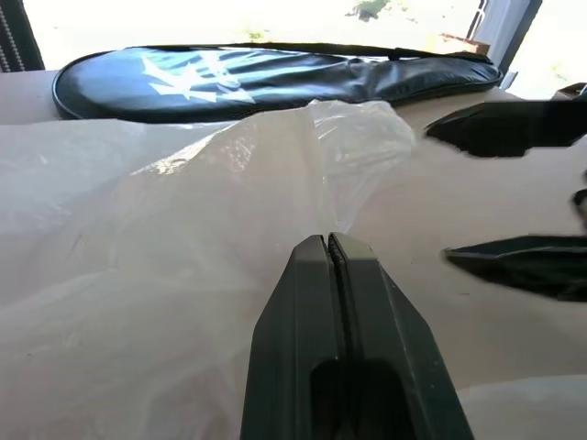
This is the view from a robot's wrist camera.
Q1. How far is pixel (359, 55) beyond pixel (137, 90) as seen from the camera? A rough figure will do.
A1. approximately 172 millimeters

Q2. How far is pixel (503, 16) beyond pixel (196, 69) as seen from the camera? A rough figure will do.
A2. approximately 642 millimeters

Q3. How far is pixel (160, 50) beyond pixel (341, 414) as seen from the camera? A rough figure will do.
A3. approximately 423 millimeters

